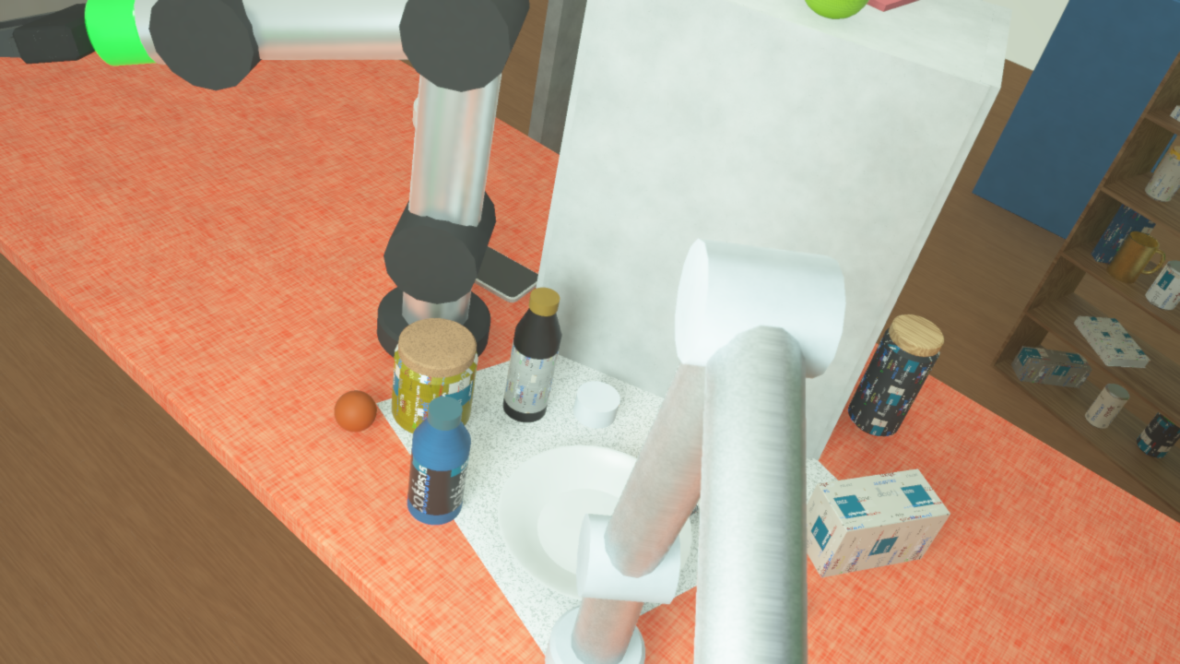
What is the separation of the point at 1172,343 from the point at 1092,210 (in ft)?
3.029

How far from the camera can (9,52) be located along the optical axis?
90.9 cm

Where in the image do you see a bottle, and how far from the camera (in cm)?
[533, 358], 97.2 cm

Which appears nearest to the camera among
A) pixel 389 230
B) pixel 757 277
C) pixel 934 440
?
pixel 757 277

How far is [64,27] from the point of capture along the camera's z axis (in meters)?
0.876

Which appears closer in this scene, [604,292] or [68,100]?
[604,292]

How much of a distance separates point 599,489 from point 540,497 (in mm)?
65

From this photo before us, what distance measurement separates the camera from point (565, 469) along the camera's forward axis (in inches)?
38.30

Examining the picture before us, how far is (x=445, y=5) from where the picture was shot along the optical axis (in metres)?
0.811

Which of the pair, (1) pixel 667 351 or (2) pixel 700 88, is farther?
(1) pixel 667 351

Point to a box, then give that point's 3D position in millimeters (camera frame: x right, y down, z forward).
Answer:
[872,522], at (270, 182, 908)

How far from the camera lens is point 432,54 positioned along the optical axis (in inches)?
33.06

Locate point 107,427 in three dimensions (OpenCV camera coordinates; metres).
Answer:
(-1.064, 0.210, 2.094)

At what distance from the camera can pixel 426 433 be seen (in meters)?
0.849

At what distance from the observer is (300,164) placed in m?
1.338

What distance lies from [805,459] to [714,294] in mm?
87

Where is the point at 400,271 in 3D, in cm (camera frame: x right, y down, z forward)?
(-19.8, -6.3, 99.4)

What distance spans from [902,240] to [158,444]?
5.766ft

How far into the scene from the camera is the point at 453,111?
2.919 feet
